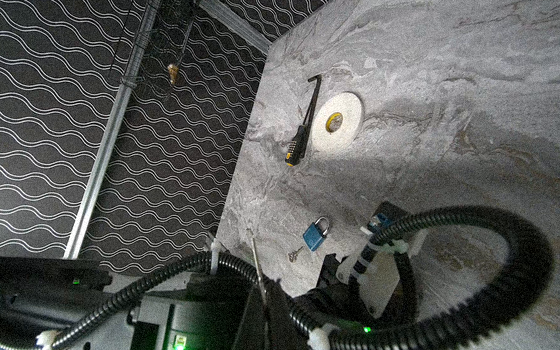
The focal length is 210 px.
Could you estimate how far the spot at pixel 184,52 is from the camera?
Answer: 0.70 m
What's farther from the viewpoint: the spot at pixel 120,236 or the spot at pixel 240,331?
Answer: The spot at pixel 120,236
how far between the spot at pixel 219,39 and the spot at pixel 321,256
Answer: 0.77 m
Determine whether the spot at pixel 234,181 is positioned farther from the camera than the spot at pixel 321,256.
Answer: Yes
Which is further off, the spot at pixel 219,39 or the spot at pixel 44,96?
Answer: The spot at pixel 219,39
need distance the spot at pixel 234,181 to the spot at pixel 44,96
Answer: 0.54 m
